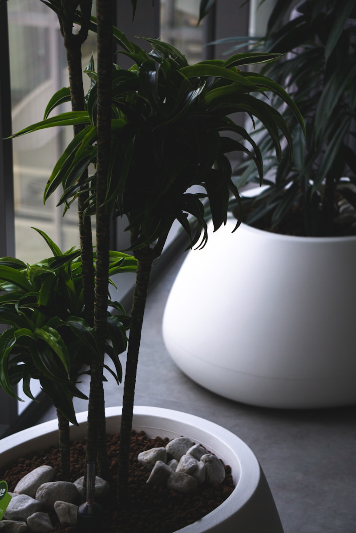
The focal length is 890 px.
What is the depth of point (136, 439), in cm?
222.1
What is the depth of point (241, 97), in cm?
159.1
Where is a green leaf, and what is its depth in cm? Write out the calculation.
Location: (56, 122)
Edge pixels: (8, 137), (88, 115)
Apparent size = √((88 − 8)² + (137 − 115)²) = 83 px
Actual size ≈ 15.0 cm
Distance = focal length × actual size ÷ apparent size = 890 × 15.0 ÷ 83 = 160.8 cm
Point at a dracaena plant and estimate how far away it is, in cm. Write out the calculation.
Location: (162, 155)
Edge pixels: (121, 495), (184, 58)
Apparent size = √((184 − 121)² + (495 − 58)²) = 442 px
Actual size ≈ 80.2 cm
Distance = focal length × actual size ÷ apparent size = 890 × 80.2 ÷ 442 = 161.5 cm
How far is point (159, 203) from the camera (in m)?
1.659
